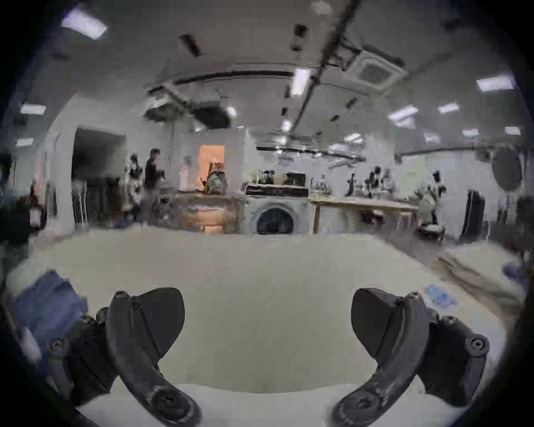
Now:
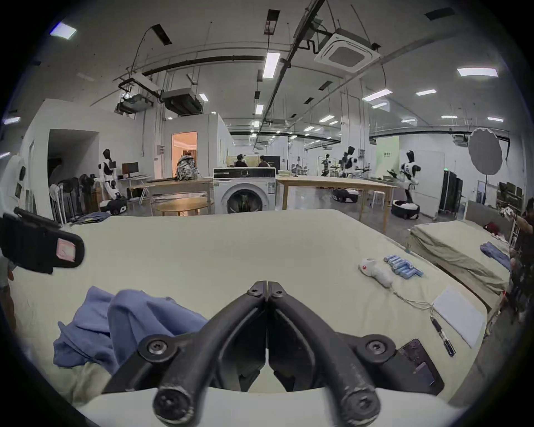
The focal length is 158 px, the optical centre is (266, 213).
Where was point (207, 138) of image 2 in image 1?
[234, 152]
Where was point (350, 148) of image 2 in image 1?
[377, 167]
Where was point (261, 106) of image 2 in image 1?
[288, 122]
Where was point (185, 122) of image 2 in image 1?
[213, 134]
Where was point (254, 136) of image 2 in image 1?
[280, 152]
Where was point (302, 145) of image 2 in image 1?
[327, 163]
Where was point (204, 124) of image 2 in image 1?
[232, 138]
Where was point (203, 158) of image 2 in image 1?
[230, 173]
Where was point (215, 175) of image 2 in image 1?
[248, 192]
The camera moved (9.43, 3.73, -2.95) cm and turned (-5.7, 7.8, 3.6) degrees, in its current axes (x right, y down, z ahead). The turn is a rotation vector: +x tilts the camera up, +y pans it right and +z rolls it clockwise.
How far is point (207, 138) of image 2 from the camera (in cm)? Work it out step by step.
In image 1: (234, 152)
Lens distortion: too large to triangulate
Depth by eye ≈ 545.4 cm
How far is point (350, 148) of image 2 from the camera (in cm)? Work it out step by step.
In image 1: (377, 167)
Lens distortion: too large to triangulate
Depth by eye ≈ 364.8 cm
